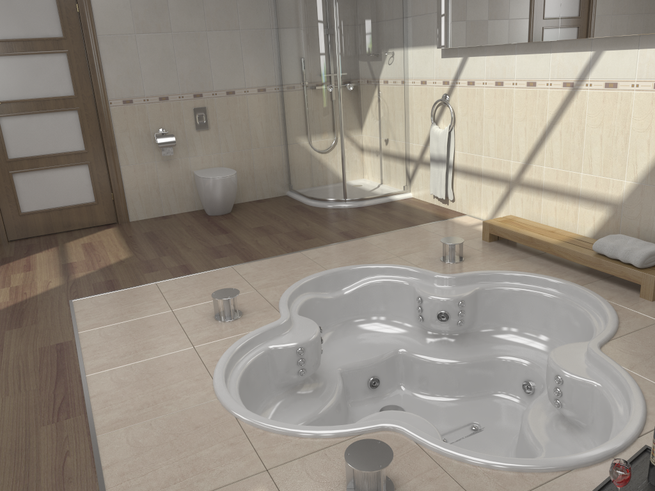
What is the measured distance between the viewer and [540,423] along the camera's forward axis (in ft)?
8.69

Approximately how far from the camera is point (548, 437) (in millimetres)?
2547

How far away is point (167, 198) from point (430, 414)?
10.4 ft

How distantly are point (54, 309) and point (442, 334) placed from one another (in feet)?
7.48

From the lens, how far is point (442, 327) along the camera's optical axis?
329 cm

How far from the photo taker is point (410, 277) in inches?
138

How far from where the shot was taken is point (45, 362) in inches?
106

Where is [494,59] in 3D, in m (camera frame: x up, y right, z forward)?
(1.33, 1.18, 4.03)

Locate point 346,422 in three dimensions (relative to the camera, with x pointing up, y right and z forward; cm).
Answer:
(-96, 10, 307)

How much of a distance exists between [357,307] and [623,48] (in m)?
2.13

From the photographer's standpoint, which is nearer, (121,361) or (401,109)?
(121,361)

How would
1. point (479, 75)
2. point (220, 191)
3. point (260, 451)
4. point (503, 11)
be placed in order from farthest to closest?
point (220, 191) > point (479, 75) > point (503, 11) > point (260, 451)

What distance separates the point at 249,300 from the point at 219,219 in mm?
1878

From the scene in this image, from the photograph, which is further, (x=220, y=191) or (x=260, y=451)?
(x=220, y=191)

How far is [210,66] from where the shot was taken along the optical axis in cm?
506

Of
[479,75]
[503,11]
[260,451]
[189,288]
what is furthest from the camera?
[479,75]

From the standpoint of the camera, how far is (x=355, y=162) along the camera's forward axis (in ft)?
16.4

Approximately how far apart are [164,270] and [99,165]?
5.29 ft

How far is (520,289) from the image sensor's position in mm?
3291

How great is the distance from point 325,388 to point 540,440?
1089 millimetres

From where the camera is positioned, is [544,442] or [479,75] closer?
[544,442]

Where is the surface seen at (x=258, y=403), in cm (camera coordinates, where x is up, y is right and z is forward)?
(-77, -34, 277)

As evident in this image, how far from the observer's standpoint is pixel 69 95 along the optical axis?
15.2ft
